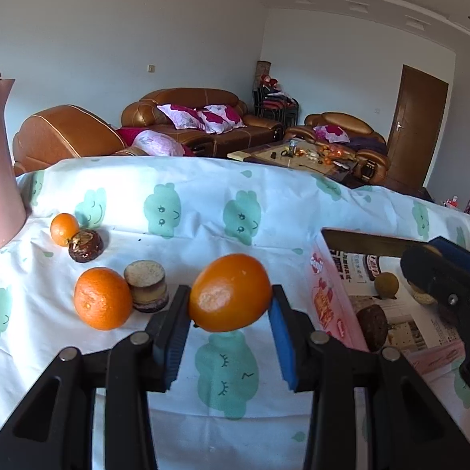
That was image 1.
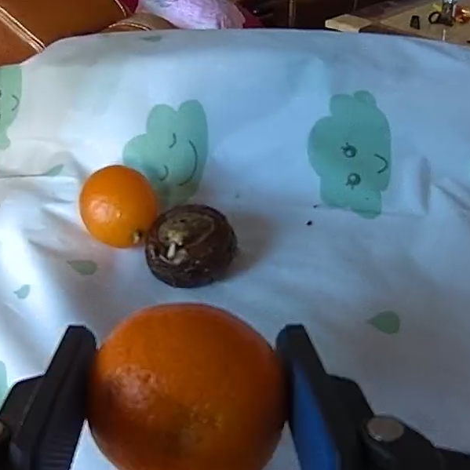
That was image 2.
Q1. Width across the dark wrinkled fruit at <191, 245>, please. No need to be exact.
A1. about 4 centimetres

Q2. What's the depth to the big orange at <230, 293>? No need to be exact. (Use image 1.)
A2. about 10 centimetres

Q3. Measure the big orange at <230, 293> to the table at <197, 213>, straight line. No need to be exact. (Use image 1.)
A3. about 19 centimetres

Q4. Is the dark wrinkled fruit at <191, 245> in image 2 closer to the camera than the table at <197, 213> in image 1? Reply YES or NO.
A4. YES

